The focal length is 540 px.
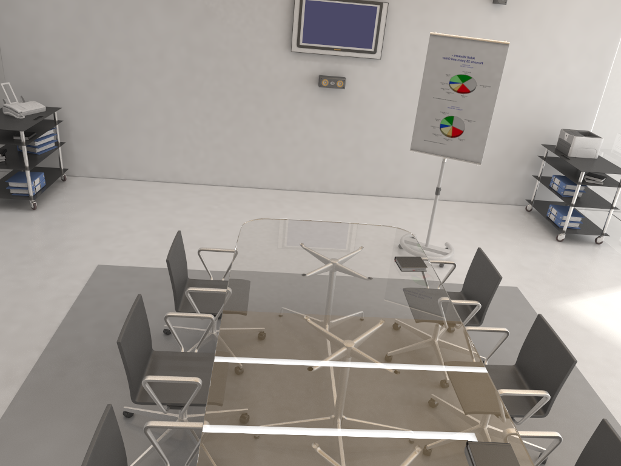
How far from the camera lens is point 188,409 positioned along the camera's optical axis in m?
3.27

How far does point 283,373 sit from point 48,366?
185cm

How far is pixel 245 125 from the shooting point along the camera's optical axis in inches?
250

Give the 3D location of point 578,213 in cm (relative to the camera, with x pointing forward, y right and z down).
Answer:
(609, 304, -22)

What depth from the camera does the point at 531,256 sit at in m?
5.63

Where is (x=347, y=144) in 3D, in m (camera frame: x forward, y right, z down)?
(6.50, 0.44, -1.07)

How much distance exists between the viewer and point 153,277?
4591 millimetres

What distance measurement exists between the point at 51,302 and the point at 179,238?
134cm

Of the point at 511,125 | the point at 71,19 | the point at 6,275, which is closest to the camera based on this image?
the point at 6,275

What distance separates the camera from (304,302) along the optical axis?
313 centimetres

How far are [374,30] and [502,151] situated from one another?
86.1 inches

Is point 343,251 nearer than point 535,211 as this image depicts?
Yes

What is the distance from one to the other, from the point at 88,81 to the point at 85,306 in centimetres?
307

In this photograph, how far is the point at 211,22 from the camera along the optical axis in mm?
5839

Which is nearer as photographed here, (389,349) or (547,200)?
(389,349)

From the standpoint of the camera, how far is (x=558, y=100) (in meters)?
6.39

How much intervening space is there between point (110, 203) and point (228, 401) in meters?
4.12

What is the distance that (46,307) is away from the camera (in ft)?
13.4

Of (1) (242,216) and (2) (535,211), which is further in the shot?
(2) (535,211)

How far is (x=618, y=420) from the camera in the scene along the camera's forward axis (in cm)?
352

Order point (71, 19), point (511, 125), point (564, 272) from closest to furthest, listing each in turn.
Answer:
point (564, 272), point (71, 19), point (511, 125)

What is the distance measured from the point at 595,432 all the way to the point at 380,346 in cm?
104

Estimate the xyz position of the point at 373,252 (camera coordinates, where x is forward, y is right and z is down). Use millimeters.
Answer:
(3787, 446, 139)
